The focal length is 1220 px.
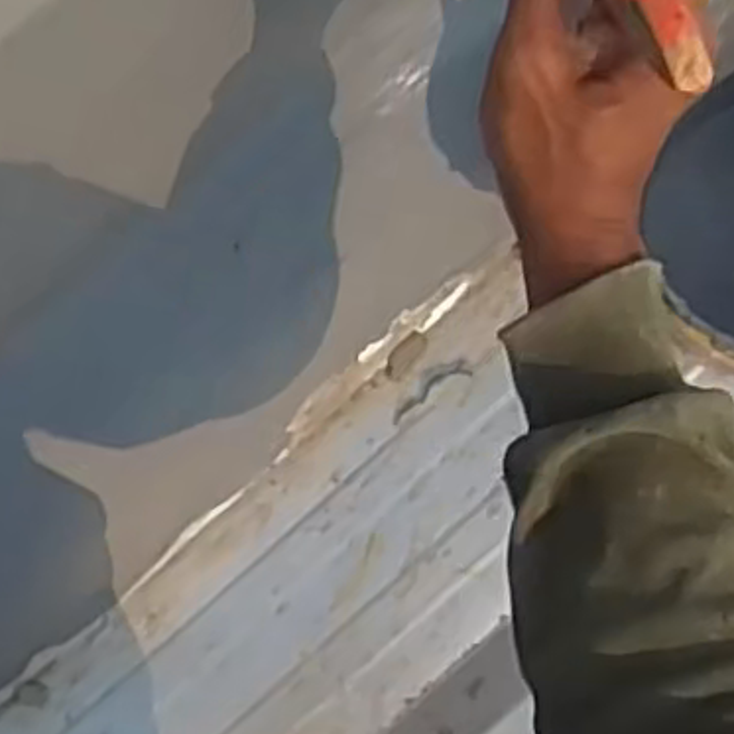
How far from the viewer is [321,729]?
71.6 centimetres

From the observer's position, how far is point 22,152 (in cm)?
52.2

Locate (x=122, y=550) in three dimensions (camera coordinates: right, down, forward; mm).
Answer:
(-148, 112, 746)

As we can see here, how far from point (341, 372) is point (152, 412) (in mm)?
120

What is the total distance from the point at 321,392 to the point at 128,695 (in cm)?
21.4

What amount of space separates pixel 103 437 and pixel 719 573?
1.254 ft

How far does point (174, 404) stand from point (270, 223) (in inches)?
4.48

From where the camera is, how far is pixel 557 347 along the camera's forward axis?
1.400 feet

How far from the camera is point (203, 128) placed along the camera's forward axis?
62.1 cm

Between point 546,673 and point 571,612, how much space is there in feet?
0.086

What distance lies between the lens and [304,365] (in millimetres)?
698

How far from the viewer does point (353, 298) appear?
0.722 meters

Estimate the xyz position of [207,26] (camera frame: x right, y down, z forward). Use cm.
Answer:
(-7.0, -15.1, 55.3)

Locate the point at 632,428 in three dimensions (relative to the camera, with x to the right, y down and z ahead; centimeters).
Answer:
(9.0, 2.1, 40.8)

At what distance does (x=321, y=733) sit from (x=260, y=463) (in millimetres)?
164

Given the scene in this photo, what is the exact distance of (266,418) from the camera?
0.739 metres

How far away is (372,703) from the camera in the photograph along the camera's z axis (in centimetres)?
71.5

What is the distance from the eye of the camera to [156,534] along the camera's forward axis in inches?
29.27
